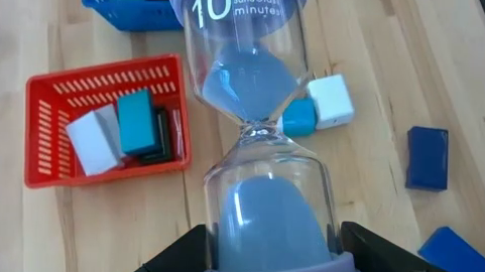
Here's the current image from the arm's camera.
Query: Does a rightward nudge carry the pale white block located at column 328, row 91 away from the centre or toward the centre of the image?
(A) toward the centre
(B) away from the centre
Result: (B)
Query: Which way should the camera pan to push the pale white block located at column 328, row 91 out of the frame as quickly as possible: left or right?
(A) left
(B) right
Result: (A)
